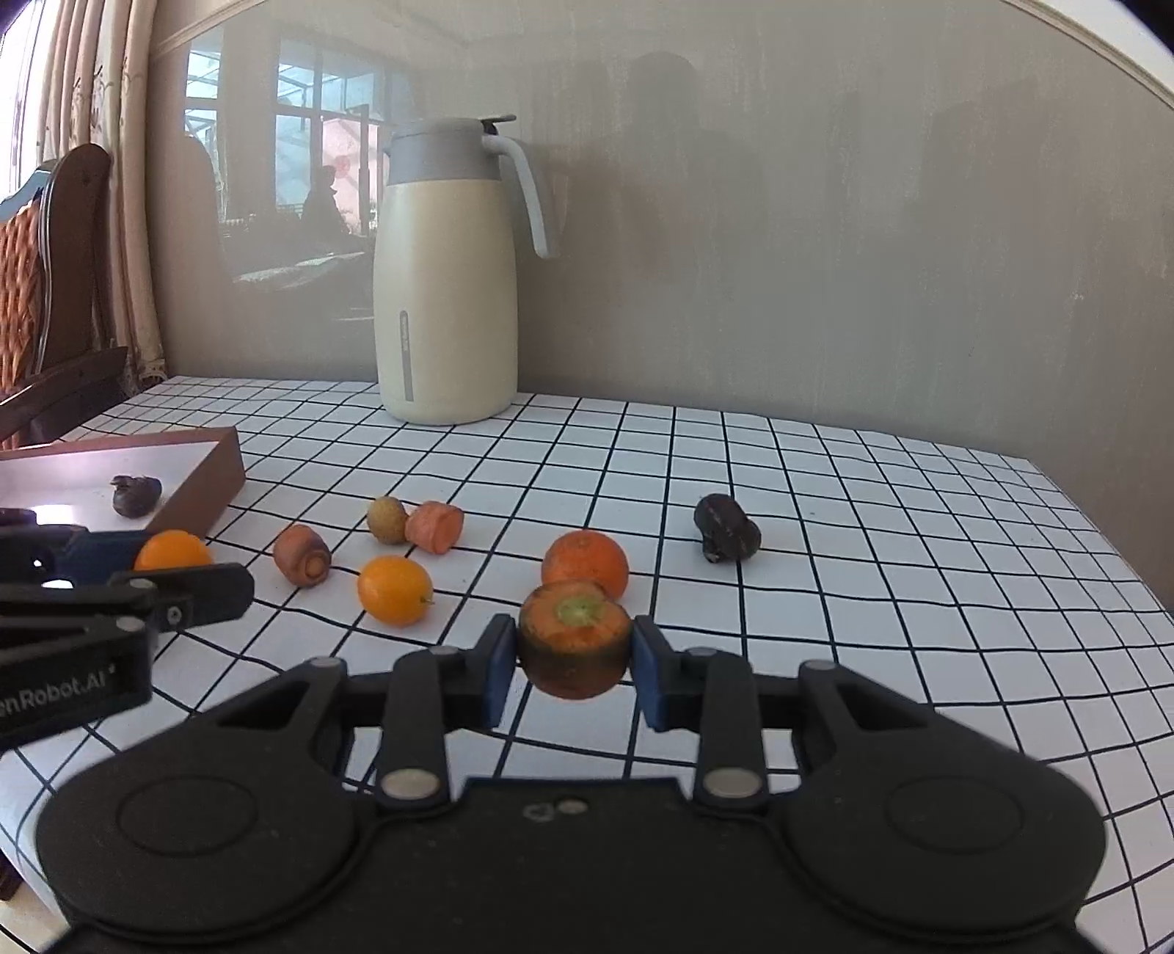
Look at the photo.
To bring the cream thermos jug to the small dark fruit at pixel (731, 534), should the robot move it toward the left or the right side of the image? right
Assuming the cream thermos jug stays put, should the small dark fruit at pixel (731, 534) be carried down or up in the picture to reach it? up
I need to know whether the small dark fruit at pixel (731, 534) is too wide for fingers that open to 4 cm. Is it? nope
